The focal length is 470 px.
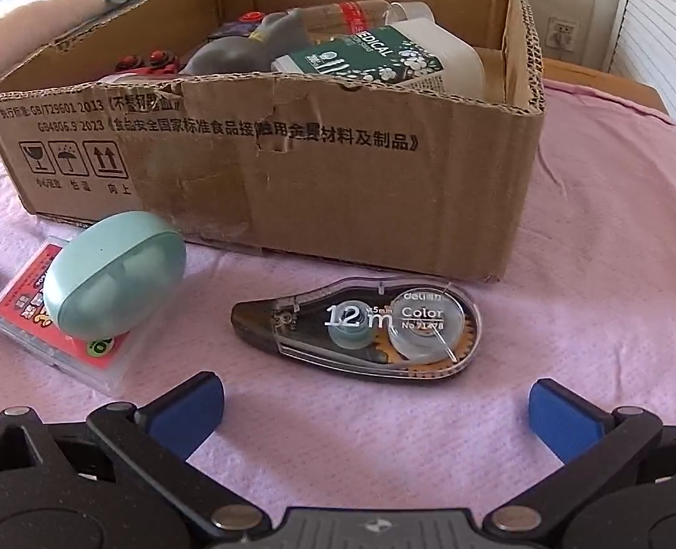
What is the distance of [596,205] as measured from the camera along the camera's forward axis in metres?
0.213

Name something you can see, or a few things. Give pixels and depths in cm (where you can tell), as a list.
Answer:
- clear bottle [369,15]
- green label [388,60]: 18.9 cm
- tape dispenser [362,327]: 15.3 cm

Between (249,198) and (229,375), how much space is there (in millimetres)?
64

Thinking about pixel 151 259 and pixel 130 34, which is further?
pixel 130 34

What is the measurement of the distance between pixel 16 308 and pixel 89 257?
0.055 m

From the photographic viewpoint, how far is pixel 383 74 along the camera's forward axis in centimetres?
18.2

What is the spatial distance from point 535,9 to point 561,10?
71 mm

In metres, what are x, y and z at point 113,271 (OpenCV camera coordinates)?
(-0.078, -0.001, 0.151)

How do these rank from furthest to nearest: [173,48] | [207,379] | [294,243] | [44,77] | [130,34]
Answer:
[173,48]
[130,34]
[44,77]
[294,243]
[207,379]

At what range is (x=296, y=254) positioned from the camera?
193 millimetres

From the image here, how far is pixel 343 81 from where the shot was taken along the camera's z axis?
13.0 centimetres

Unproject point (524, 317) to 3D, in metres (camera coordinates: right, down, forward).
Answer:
(0.070, 0.016, 0.168)

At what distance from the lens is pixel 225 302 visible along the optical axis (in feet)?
0.590

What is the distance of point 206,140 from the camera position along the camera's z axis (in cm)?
15.6

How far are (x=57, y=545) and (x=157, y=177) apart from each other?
0.154 m

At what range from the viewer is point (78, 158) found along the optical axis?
0.590 ft

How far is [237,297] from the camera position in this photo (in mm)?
181

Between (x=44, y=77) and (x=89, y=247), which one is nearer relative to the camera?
(x=89, y=247)
